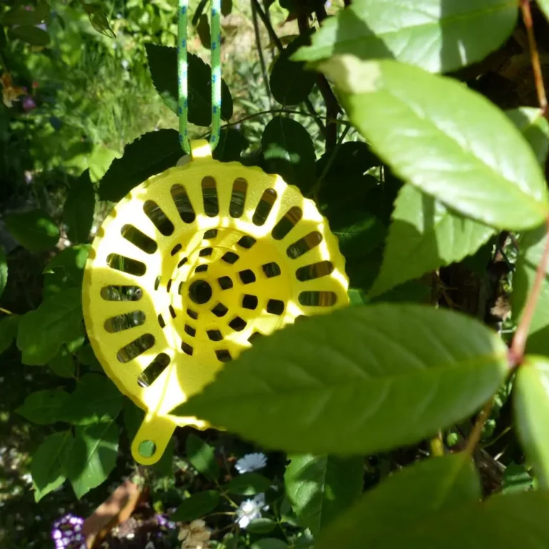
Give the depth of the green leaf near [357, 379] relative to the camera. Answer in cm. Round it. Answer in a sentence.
The distance from the camera to the green leaf near [357, 379] is 20 cm.

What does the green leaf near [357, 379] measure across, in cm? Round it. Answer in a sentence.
The breadth of the green leaf near [357, 379] is about 3 cm.

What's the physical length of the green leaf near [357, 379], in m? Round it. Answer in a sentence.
End to end, the green leaf near [357, 379] spans about 0.08 m.

